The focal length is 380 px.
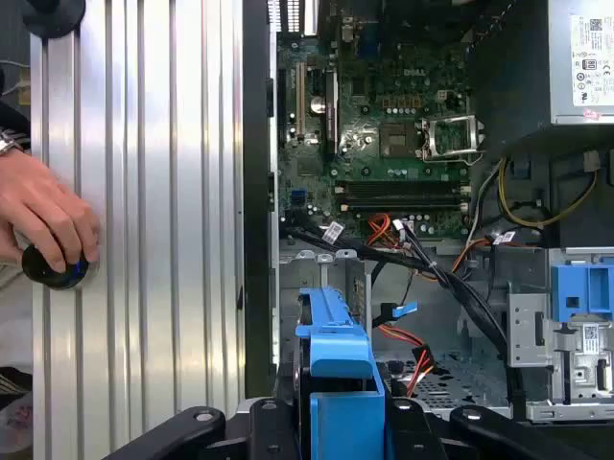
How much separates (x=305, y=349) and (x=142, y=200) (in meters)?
0.40

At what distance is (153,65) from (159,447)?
0.48 meters

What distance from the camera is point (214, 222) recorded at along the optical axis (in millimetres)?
468

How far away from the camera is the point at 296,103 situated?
1.453ft

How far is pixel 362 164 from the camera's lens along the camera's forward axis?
45.5 cm

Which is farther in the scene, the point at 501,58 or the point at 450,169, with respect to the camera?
the point at 450,169

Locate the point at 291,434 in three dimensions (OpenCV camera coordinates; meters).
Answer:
(-0.003, 0.050, 0.094)

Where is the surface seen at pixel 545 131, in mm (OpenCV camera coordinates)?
(216, -92, 339)

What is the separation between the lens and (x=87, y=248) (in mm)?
434

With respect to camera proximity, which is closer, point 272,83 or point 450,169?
point 272,83

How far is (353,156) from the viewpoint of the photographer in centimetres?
45.5

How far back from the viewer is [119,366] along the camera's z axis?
0.46 m

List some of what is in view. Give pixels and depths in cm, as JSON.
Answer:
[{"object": "slatted metal table", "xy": [154, 192], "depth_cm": 46.6}]

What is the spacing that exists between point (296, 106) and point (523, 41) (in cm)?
23.5

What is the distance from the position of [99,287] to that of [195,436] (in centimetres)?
42.8

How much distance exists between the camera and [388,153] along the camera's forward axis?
45.4 centimetres

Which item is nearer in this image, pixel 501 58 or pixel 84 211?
pixel 501 58

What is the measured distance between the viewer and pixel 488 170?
1.530 ft
